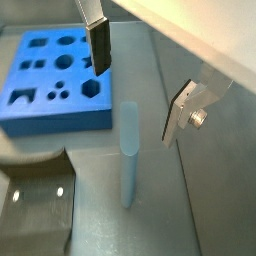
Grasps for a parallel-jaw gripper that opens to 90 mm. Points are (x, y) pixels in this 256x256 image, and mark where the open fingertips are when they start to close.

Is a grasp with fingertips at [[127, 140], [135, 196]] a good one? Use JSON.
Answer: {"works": false, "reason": "finger_hits_object"}

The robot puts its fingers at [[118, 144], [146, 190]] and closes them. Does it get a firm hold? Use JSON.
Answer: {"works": false, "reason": "finger_hits_object"}

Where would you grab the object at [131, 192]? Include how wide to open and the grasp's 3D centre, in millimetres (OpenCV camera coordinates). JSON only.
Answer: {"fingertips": [[111, 145], [145, 146]], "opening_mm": 41, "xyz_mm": [4, 16, 190]}

